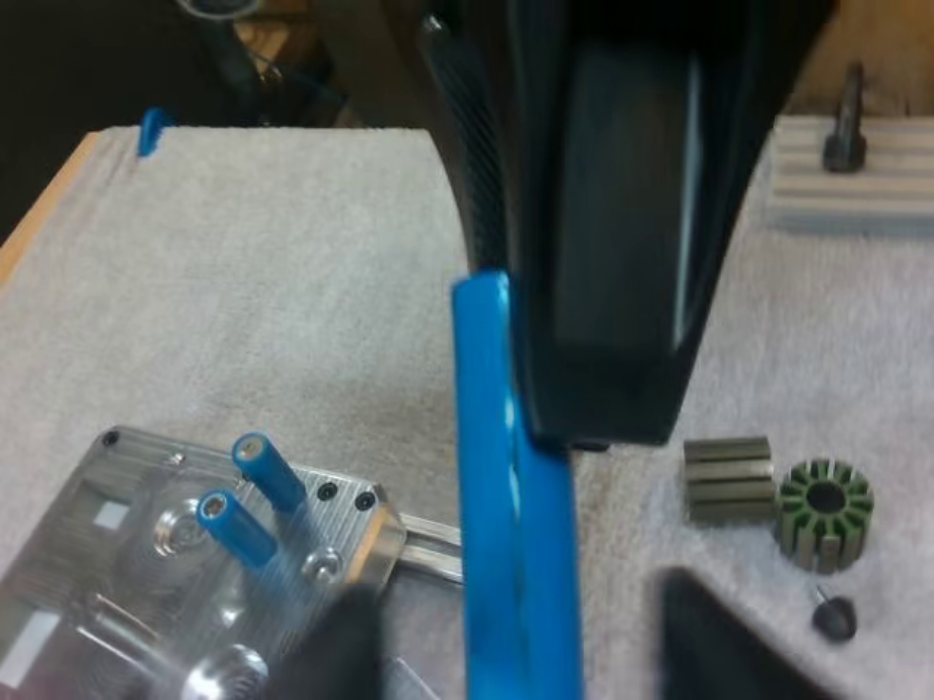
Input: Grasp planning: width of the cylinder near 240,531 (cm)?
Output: 1.9 centimeters.
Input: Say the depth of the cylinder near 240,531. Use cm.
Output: 40.3 centimeters.
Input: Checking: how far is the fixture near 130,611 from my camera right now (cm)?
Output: 42.5 centimeters.
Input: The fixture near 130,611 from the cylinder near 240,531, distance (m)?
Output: 0.074 meters.
